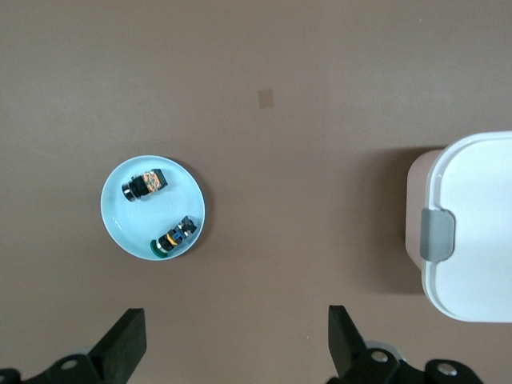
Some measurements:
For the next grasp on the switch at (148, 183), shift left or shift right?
left

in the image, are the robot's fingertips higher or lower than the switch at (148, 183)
lower

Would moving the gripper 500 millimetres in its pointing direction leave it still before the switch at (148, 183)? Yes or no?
no

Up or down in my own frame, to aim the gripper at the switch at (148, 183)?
up

